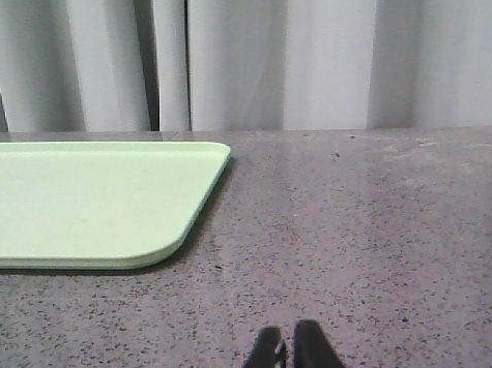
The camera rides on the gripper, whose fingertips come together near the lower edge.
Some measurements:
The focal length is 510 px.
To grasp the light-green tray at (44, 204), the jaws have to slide left.
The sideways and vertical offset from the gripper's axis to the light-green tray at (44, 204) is 20.8 cm to the left and 6.5 cm down.
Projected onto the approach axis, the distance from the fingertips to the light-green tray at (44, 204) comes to 30.9 cm.
